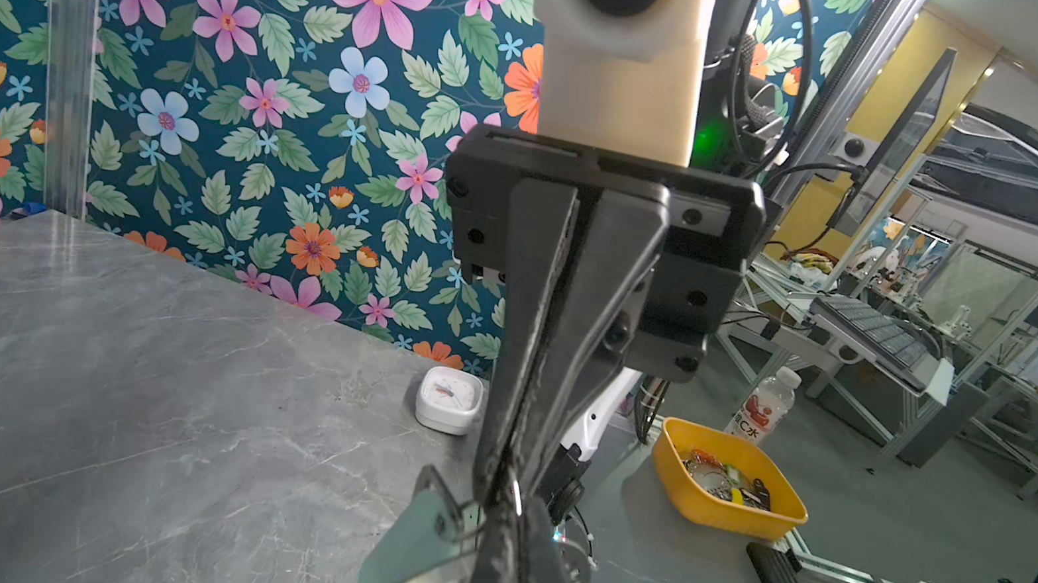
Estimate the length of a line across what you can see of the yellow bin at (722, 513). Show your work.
True size ≈ 26.0 cm
Edge pixels: (654, 460), (804, 506)
Size in pixels = sqrt((804 - 654)^2 + (506 - 460)^2) = 157 px
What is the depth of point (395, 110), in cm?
67.1
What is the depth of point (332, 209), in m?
0.727
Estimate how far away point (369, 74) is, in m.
0.651
